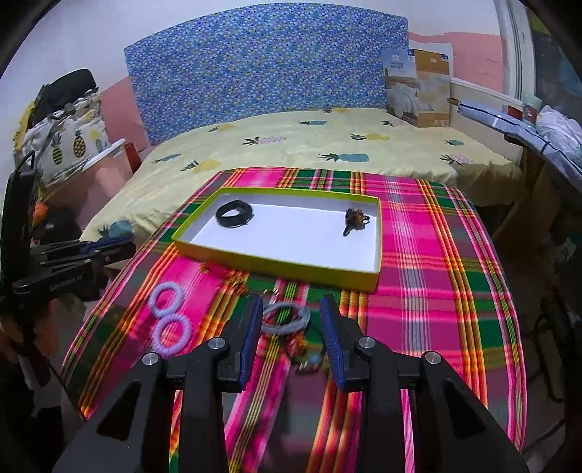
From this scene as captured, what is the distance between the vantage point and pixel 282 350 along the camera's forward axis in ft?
0.652

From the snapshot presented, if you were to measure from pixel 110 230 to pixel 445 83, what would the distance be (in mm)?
1846

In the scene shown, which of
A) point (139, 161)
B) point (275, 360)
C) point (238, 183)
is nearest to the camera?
point (275, 360)

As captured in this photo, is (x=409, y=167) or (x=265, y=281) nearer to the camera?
(x=265, y=281)

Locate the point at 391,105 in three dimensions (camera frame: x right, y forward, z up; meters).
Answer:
(0.723, 1.243, 0.980)

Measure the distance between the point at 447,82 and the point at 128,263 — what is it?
5.639 feet

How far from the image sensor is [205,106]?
3.901 ft

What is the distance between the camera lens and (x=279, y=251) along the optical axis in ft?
0.975

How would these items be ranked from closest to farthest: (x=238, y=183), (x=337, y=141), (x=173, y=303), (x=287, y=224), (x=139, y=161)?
(x=173, y=303), (x=287, y=224), (x=238, y=183), (x=337, y=141), (x=139, y=161)

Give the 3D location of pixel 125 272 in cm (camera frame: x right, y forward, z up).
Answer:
(-26.8, 29.3, -4.6)

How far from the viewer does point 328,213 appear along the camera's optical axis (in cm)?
35.0

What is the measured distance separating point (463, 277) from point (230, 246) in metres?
0.328

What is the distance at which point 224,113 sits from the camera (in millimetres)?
1248

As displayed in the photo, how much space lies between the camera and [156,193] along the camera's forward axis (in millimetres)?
647

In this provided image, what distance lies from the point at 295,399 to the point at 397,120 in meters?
1.524

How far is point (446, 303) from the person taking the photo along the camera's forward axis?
20.6cm

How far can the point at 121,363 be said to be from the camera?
182 millimetres

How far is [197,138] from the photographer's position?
1119 millimetres

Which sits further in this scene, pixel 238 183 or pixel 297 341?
pixel 238 183

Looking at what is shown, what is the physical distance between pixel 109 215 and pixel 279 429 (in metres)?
0.811

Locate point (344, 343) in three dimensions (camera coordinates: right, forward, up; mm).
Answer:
(21, 80, -39)

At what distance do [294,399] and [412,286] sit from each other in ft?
0.585

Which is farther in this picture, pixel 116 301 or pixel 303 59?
pixel 303 59
